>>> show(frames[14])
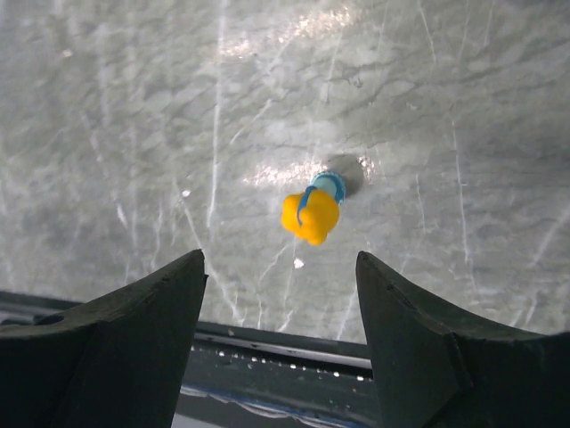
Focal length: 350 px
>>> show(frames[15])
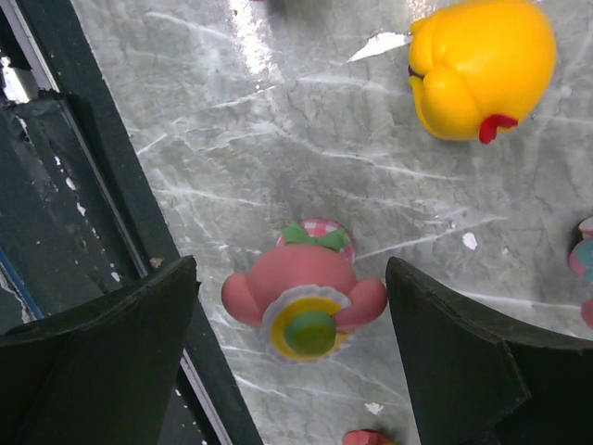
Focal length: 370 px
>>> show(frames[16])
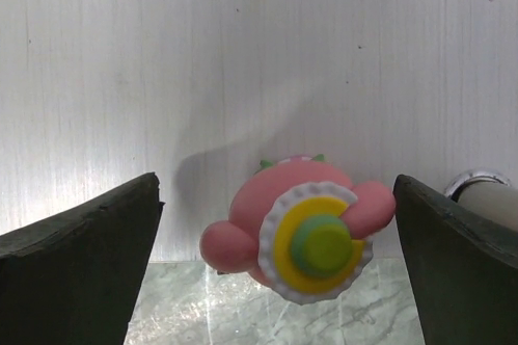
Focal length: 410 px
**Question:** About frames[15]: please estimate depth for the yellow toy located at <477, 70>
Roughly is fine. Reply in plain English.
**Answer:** The estimated depth of the yellow toy located at <477, 70> from the camera is 9 centimeters.

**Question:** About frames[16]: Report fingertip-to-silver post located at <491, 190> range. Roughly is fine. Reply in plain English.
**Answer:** Distance from the claw tips to the silver post located at <491, 190> is estimated at 8 centimeters.

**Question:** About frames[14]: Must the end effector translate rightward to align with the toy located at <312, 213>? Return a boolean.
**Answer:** true

